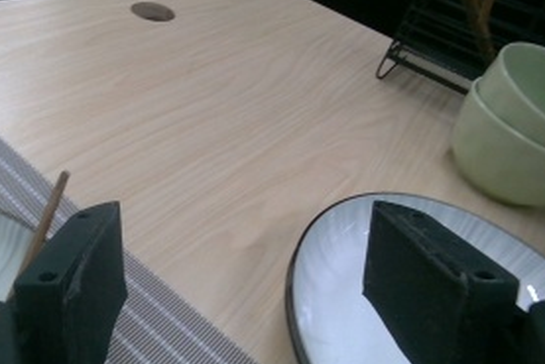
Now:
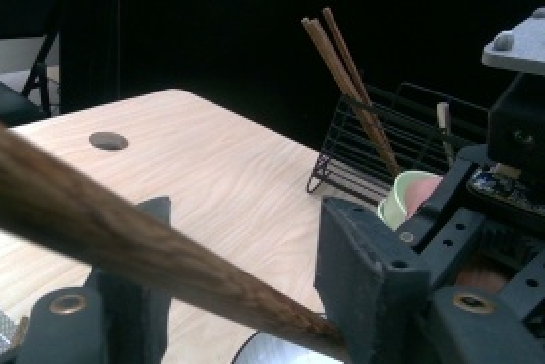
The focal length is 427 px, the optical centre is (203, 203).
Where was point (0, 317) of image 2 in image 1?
[38, 179]
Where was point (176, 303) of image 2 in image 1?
[231, 180]
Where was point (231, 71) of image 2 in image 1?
out of view
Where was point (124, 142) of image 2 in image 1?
[171, 14]
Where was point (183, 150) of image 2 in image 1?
[237, 26]
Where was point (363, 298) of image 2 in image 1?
on the gripper
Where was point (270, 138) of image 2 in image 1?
[334, 20]
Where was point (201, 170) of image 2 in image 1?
[257, 47]
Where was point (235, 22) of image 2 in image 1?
out of view
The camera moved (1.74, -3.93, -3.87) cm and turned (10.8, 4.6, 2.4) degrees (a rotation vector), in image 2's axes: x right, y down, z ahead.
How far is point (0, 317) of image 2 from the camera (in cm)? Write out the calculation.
Match in image 1: (38, 179)
Lens distortion: small
With the camera's turn undone = (38, 179) rotated by (-10.8, -4.6, -2.4) degrees = (-4, 268)
Disparity in y = 268 - 317 = -49 px
Pixels from centre = 268 - 203 = 65 px
Depth = (focal length · move down - pixels from centre · move ahead) / disparity = (427 · (-3.93) - 65 · (-3.87)) / (-49) = (-1678.11 - (-251.55)) / (-49) = -1426.56 / (-49) = 29.1 cm
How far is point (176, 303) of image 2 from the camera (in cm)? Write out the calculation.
Match in image 1: (231, 180)
Lens distortion: small
With the camera's turn undone = (231, 180) rotated by (-10.8, -4.6, -2.4) degrees = (197, 260)
Disparity in y = 260 - 303 = -43 px
Pixels from centre = 260 - 203 = 57 px
Depth = (focal length · move down - pixels from centre · move ahead) / disparity = (427 · (-3.93) - 57 · (-3.87)) / (-43) = (-1678.11 - (-220.59)) / (-43) = -1457.52 / (-43) = 33.9 cm
